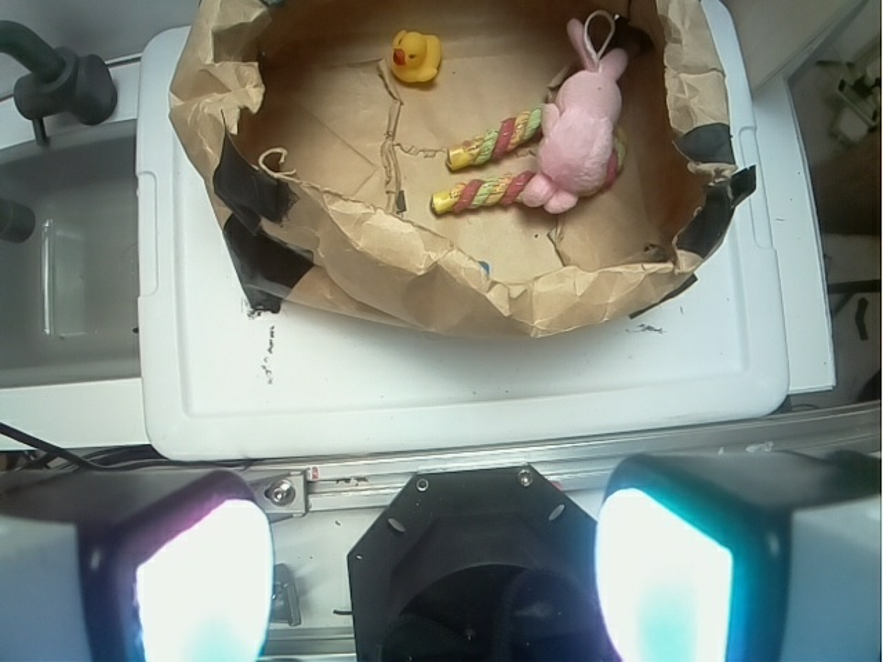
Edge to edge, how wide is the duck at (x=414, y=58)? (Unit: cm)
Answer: about 3.2 centimetres
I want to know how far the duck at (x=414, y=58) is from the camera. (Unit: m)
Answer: about 0.291 metres
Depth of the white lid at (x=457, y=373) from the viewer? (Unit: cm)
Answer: about 28.8 centimetres
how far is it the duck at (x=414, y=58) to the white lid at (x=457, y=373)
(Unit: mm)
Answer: about 207 millimetres
